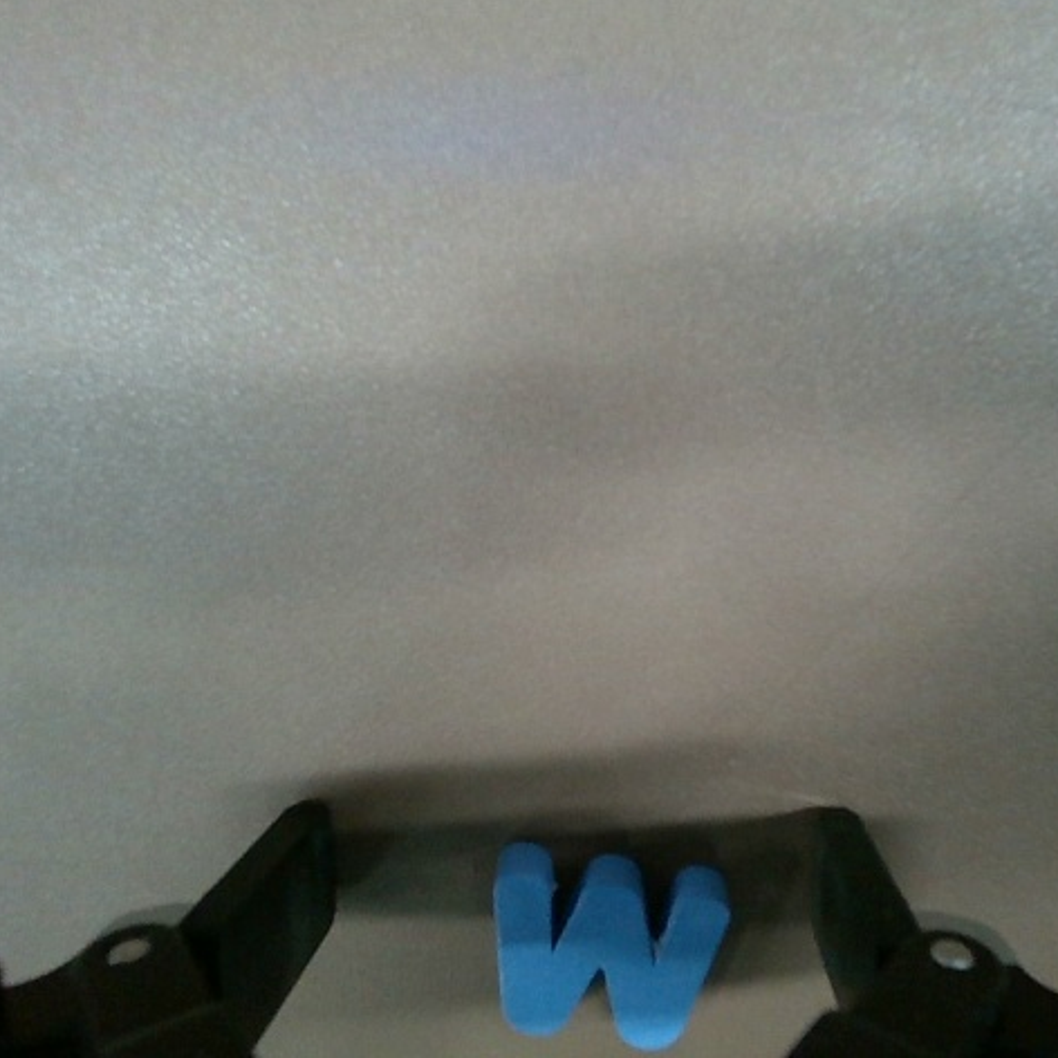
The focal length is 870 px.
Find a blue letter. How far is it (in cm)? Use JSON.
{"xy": [655, 978], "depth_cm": 13.9}
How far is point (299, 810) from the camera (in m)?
0.144
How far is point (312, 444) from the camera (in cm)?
12.8
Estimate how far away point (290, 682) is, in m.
0.137
